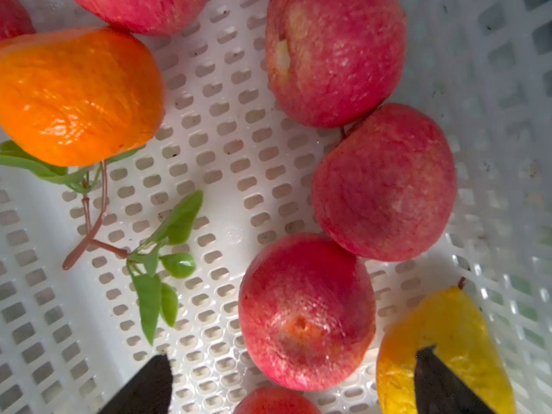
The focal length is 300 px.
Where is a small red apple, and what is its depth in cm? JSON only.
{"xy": [337, 18], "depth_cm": 9.0}
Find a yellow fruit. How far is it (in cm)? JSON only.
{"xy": [445, 322], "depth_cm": 12.5}
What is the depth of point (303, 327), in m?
0.107
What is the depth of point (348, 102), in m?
0.101
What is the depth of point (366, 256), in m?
0.112
